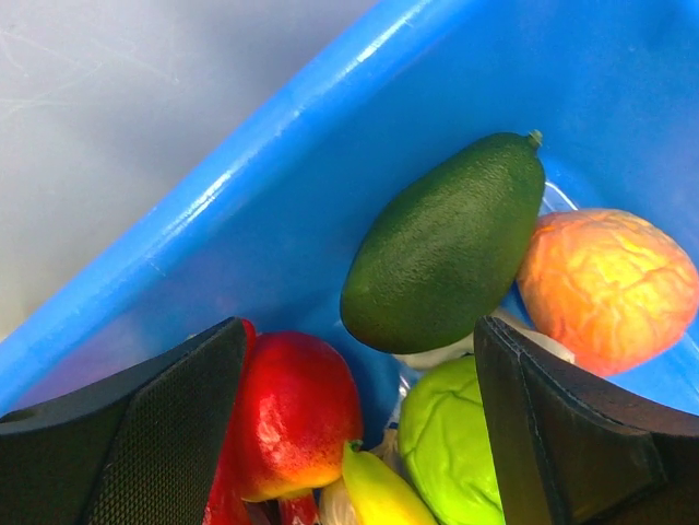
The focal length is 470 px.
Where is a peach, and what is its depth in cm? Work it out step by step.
Pixel: (611, 289)
Edge pixels: (538, 224), (673, 344)
Span in pixels = sqrt((673 - 538)^2 + (344 - 224)^2) = 181 px
Actual span ≈ 6.1 cm
Distance = focal length * actual span / span in pixels = 470 * 6.1 / 181 = 15.8 cm
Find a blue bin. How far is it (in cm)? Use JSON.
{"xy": [678, 95], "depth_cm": 11.9}
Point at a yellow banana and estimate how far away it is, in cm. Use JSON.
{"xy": [386, 500], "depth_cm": 17.0}
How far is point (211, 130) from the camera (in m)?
0.186
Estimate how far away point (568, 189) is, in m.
0.203
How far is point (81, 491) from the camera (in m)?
0.067
